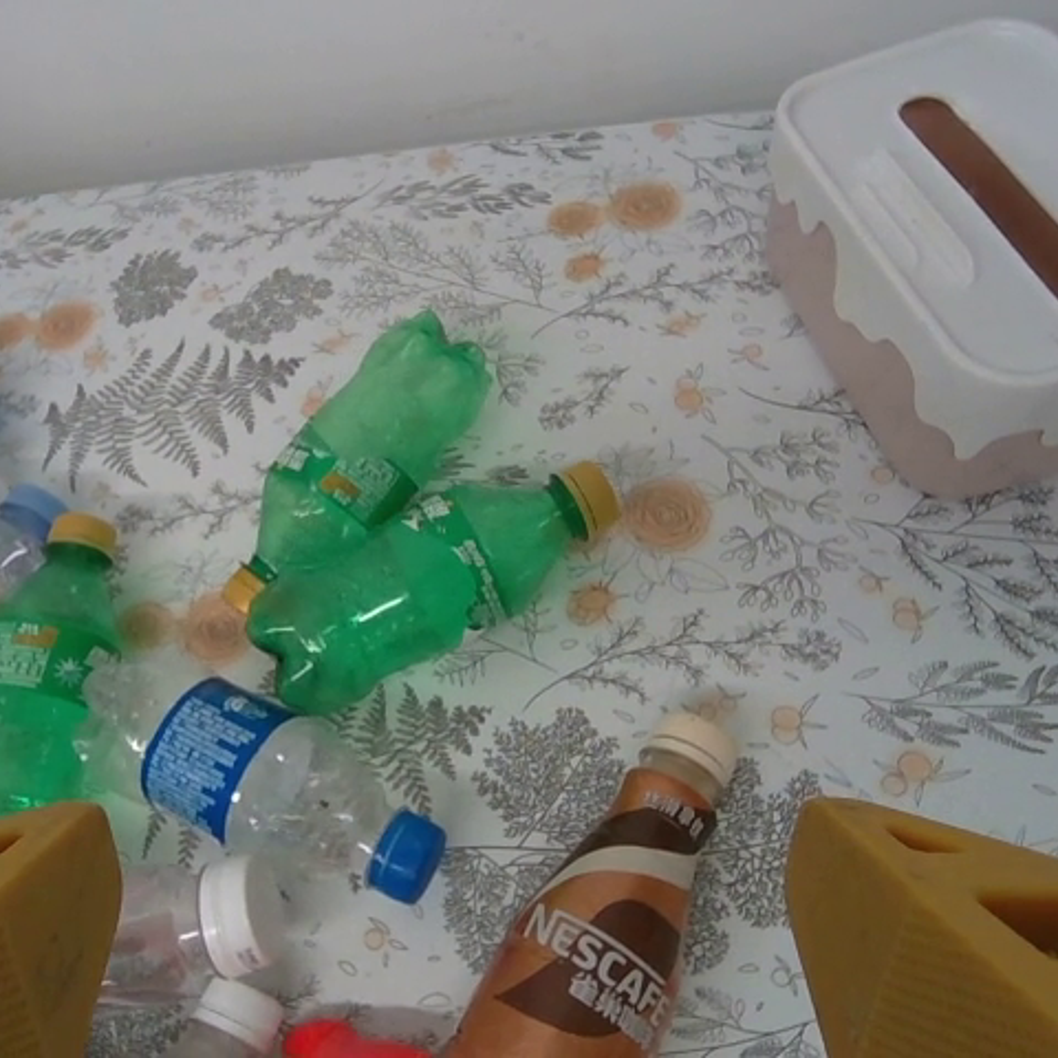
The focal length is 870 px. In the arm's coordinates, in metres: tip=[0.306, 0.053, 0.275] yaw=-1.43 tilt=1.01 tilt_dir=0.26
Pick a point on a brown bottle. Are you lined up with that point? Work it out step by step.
Brown bottle: pixel (580, 981)
Spot straight below the gripper: (584, 973)
Error right in the image ≈ -0.001 m
Error up in the image ≈ -0.003 m
Image right, in the arm's axes = (cos(yaw), sin(yaw)) = (cos(-1.43), sin(-1.43)) = (0.140, -0.990)
Image up, in the arm's axes = (-sin(yaw), cos(yaw)) = (0.990, 0.140)
Move = error right × image right + error up × image up = -0.001 × (0.140, -0.990) + (-0.003) × (0.990, 0.140) = (-0.003, 0.001) m
New position = tip + move = (0.306, 0.053) + (-0.003, 0.001) = (0.303, 0.054) m
Distance to move = √((-0.003)² + 0.001²) = 0.003 m
Lined up (within 0.02 m)? 0.003 < 0.02, so yes
